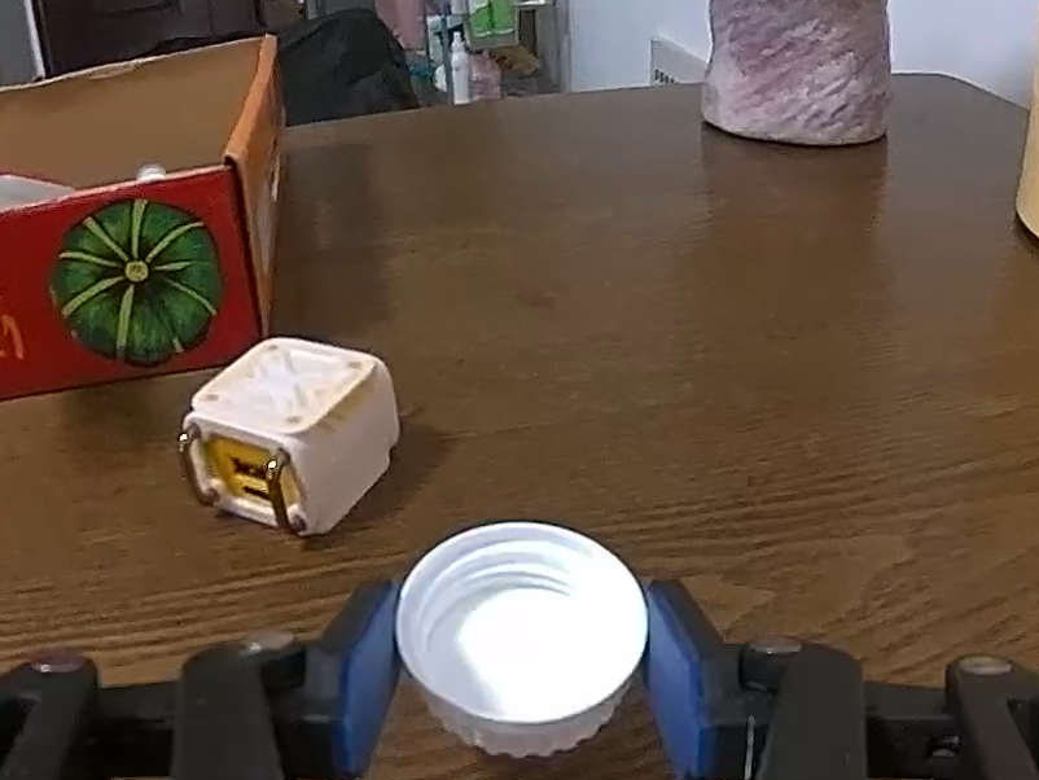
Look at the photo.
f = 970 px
Question: Left or right: which way does the small white cube at pixel (292, 435) travel to reach the red carton at pixel (132, 277) in this shot?
Answer: Left.

Question: Is the white bottle cap at pixel (521, 623) too wide relative to a 0.08 m gripper opening? True or false?
Answer: False.

Question: When the red carton at pixel (132, 277) is moved over to the white bottle cap at pixel (521, 623), does it end up farther from the camera or closer to it?
Answer: Closer.

